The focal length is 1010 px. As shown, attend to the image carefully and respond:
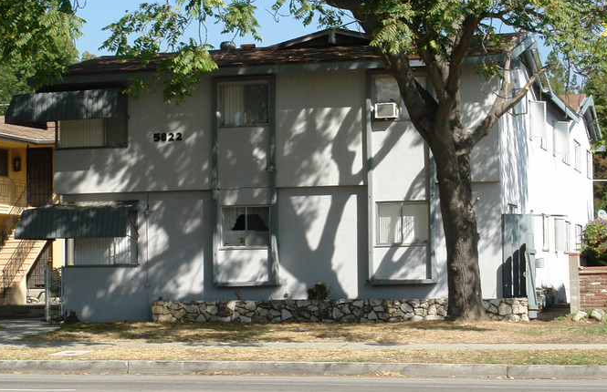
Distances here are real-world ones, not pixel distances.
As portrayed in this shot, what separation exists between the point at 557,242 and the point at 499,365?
50.3 ft

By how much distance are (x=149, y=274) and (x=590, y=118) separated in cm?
2168

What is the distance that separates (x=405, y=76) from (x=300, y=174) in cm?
445

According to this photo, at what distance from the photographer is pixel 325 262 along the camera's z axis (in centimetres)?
2379

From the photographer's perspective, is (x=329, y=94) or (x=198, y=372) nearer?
(x=198, y=372)

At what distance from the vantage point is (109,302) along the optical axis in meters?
24.8

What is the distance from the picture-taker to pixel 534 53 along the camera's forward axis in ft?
90.6

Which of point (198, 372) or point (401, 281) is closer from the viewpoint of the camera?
point (198, 372)

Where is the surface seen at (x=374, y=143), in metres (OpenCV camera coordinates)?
(1.66, -1.23, 23.58)

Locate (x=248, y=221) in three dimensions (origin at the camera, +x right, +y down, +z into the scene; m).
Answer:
(-1.32, 0.60, 24.31)

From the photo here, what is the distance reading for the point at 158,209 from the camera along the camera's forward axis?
2476cm

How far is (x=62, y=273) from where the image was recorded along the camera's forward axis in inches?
983

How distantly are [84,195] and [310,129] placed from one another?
5.95 metres

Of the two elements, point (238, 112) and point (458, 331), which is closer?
point (458, 331)

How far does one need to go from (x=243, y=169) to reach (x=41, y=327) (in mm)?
5975

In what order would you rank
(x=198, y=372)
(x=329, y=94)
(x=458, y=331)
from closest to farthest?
(x=198, y=372) → (x=458, y=331) → (x=329, y=94)

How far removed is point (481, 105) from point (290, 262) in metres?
5.76

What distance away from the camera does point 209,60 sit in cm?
1714

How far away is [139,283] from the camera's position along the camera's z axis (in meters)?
24.7

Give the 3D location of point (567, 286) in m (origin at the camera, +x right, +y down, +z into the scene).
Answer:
(8.12, 2.79, 31.48)

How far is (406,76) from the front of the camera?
805 inches

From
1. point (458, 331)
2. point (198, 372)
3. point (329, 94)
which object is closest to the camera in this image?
point (198, 372)

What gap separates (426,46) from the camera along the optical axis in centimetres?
1853
